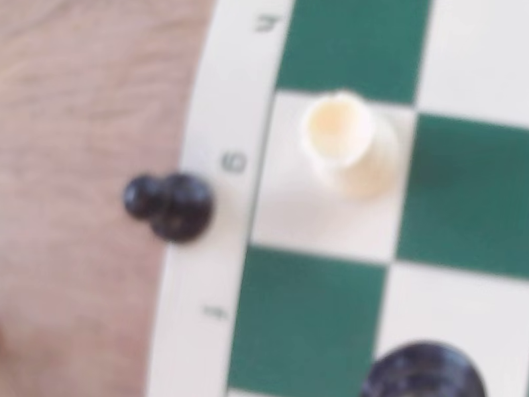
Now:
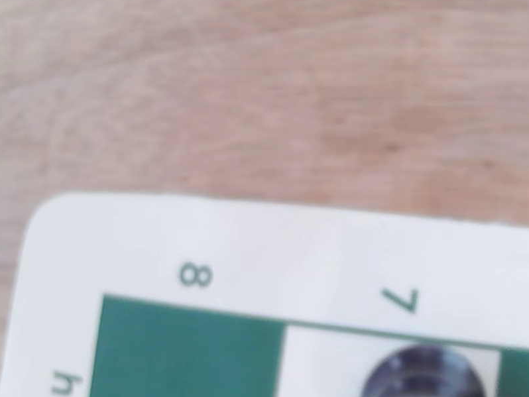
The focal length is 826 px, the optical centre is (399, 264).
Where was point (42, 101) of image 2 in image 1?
out of view
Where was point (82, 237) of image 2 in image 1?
out of view
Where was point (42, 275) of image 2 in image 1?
out of view
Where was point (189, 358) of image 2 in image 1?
out of view
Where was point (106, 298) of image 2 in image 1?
out of view
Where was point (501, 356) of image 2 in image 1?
out of view
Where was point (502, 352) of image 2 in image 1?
out of view
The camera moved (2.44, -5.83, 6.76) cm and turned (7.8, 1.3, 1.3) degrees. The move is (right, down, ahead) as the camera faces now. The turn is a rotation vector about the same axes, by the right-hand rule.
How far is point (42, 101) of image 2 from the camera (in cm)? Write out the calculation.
Same point in image 1: out of view, so can't triangulate
Estimated depth: about 15.9 cm
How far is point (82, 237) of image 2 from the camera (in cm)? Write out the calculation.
Same point in image 1: out of view, so can't triangulate
Estimated depth: about 15.2 cm
